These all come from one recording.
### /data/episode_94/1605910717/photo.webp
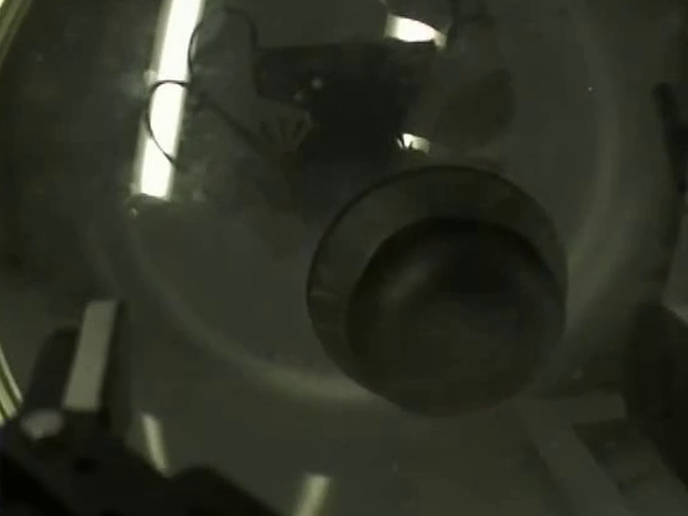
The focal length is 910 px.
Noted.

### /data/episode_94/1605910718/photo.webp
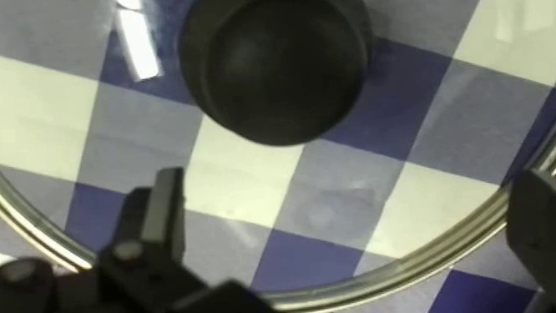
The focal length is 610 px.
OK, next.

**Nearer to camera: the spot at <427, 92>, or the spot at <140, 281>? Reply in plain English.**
The spot at <140, 281>, it seems.

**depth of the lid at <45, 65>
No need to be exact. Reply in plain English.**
About 213 mm from the camera.

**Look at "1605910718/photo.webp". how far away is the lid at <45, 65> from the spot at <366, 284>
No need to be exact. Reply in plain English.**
About 155 mm.

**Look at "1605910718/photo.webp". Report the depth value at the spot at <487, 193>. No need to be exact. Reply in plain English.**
It's roughly 253 mm from the lens.

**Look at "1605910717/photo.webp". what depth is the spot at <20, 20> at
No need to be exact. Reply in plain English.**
Around 221 mm.

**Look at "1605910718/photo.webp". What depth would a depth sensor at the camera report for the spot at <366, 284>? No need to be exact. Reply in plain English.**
Maybe 261 mm.

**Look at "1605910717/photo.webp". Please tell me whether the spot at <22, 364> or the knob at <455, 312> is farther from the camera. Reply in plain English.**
That would be the spot at <22, 364>.

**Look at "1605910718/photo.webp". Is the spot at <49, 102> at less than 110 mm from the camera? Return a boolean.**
False

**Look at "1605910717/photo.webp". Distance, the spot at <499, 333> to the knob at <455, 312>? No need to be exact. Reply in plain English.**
That's roughly 10 mm.

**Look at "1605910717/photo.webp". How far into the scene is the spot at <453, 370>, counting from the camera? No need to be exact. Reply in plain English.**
About 206 mm from the camera.

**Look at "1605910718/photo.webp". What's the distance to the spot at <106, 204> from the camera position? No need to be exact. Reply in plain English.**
It's 241 mm away.

